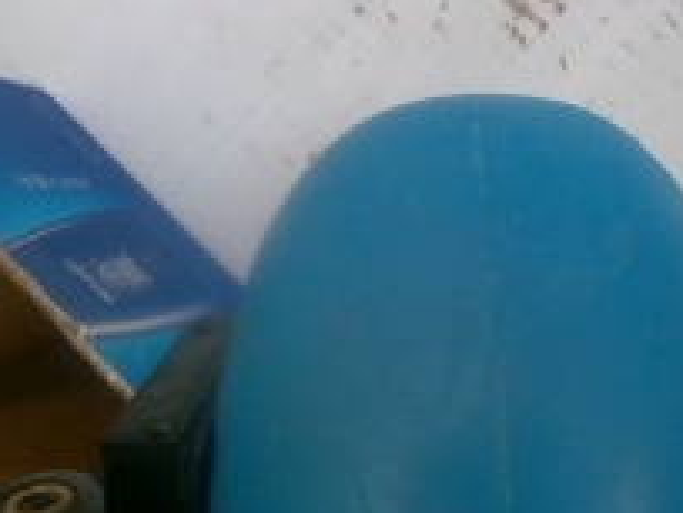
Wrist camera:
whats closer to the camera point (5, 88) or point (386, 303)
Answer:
Point (386, 303)
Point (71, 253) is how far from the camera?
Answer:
10.7 in
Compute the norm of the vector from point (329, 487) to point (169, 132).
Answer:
13.4 in
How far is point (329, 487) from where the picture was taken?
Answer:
2.6 in
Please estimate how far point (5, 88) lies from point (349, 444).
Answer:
13.3 in
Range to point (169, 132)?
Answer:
15.2 in
